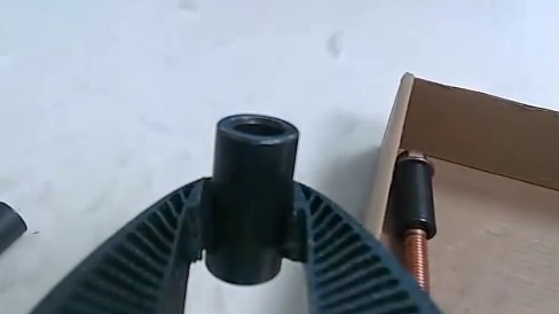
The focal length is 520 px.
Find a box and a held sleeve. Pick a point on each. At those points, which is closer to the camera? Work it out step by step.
Box: pixel (485, 111), depth ≈ 25.1 cm
Held sleeve: pixel (256, 174), depth ≈ 12.0 cm
Depths: 12.0 < 25.1
Answer: held sleeve
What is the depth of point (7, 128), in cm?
29.1
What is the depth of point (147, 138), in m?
0.289
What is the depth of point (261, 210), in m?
0.123
